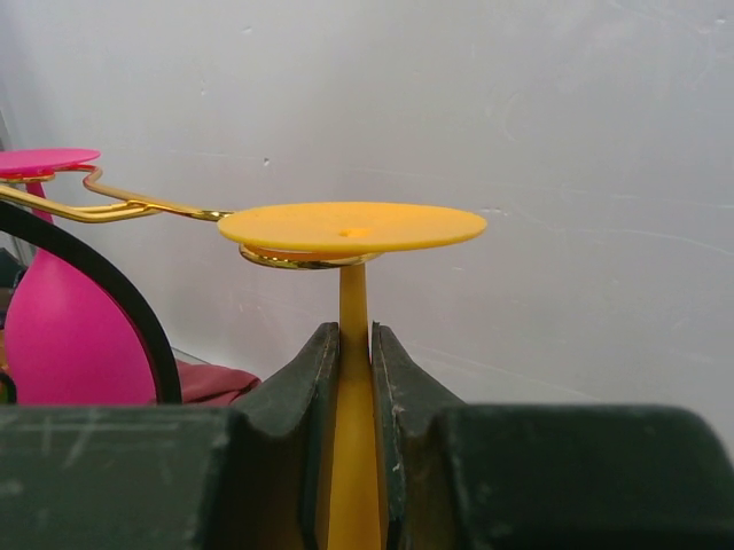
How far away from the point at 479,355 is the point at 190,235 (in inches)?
12.49

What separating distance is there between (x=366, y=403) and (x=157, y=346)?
131 mm

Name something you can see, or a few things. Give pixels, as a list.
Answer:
- orange wine glass [352,226]

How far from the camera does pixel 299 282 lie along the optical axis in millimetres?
411

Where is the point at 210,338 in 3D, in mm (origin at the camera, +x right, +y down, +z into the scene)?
(-173, 67, 518)

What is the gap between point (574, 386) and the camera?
0.999 feet

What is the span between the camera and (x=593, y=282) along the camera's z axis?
0.902 feet

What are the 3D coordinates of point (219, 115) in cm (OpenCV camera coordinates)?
(-12.4, -14.5, 39.3)

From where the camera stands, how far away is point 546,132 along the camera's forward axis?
26.1cm

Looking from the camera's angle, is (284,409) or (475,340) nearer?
(284,409)

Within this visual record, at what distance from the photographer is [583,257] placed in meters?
0.273

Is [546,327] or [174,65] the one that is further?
[174,65]

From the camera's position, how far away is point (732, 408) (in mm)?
258

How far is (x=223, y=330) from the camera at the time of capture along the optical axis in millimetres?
500

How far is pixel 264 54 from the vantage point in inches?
13.65

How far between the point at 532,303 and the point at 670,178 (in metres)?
0.107

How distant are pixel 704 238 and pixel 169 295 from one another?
0.508 m

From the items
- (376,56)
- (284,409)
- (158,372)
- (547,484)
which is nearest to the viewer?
(547,484)
